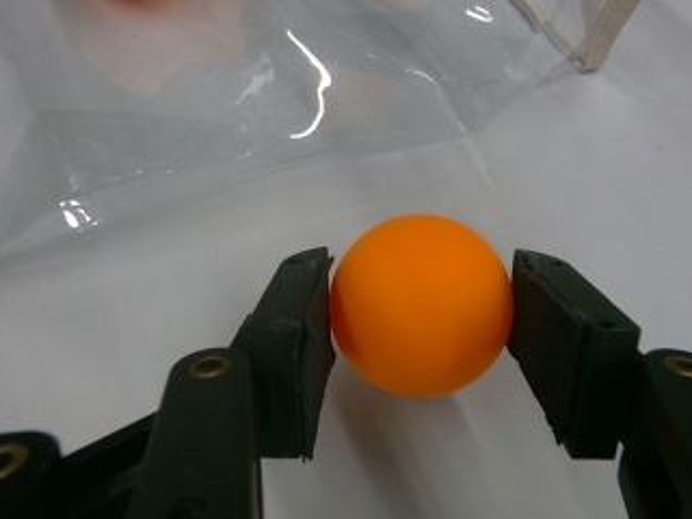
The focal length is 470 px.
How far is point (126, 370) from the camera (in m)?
0.120
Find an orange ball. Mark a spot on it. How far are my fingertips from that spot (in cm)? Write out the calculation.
Where the fingertips would meet: at (418, 286), depth ≈ 11.2 cm
Orange ball: at (422, 295), depth ≈ 7.6 cm
Ahead = object depth − fingertip depth = 7.6 − 11.2 = -3.6 cm
Right of the fingertips ≈ -0.2 cm
Down from the fingertips ≈ -0.1 cm
Straight-line distance = √(ahead² + right² + down²) = √((-3.6)² + (-0.2)² + (-0.1)²) = 3.6 cm
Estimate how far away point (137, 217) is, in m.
0.139
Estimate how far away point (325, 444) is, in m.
0.119
